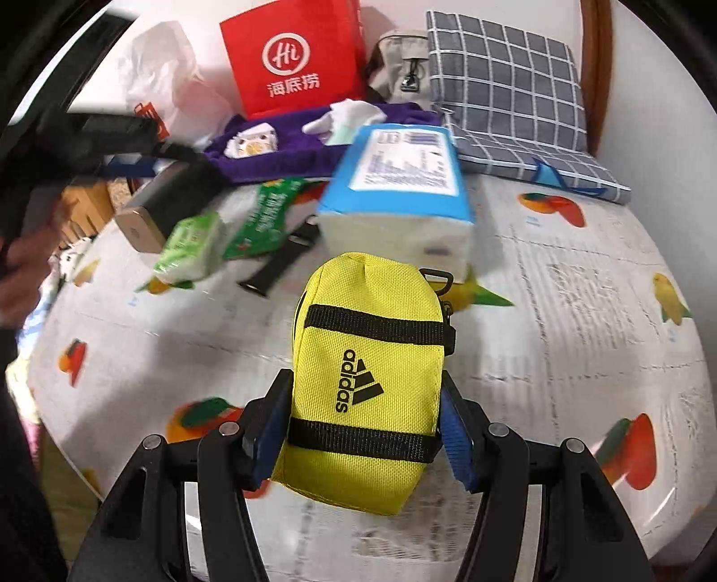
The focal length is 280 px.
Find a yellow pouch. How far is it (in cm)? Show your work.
Position in the image: (369, 328)
Endpoints: (294, 372), (439, 393)
Span in the image = sqrt((439 - 294)^2 + (393 - 372)^2) = 147 px
True span ≈ 5.4 cm
Depth = focal length * true span / span in the image = 280 * 5.4 / 147 = 10.3 cm
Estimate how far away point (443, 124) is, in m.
0.292
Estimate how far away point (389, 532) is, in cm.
9.7
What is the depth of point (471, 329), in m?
0.157
